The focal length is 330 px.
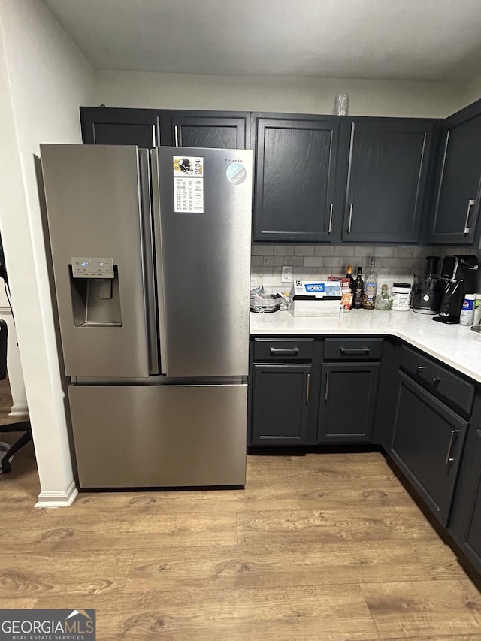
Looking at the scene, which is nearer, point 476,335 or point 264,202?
point 476,335

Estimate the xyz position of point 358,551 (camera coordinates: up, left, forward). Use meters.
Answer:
(-1.07, -0.54, 1.51)

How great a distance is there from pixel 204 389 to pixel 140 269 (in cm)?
69

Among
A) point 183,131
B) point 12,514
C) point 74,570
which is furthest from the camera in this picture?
point 183,131

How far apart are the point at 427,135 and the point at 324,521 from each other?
236cm

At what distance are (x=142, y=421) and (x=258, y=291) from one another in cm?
122

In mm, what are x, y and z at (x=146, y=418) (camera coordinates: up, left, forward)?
(-521, 499, 1730)

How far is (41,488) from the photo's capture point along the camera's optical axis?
1.76 m

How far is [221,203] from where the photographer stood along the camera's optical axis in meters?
1.50

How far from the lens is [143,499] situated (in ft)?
5.96

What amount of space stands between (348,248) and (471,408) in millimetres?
1450

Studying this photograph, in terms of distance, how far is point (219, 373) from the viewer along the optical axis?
5.55ft

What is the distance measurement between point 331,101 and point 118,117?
1444 millimetres

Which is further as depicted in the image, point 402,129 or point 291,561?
point 402,129

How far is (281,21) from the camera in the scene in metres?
1.64

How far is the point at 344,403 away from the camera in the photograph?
2053mm

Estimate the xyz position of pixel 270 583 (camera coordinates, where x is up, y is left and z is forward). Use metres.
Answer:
(-1.10, -0.12, 1.37)

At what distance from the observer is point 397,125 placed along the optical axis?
80.5 inches

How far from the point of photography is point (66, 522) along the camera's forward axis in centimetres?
165

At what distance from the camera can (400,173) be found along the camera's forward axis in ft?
6.94

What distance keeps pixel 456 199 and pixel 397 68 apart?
3.10 ft

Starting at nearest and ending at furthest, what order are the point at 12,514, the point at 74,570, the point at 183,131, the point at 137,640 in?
the point at 137,640
the point at 74,570
the point at 12,514
the point at 183,131
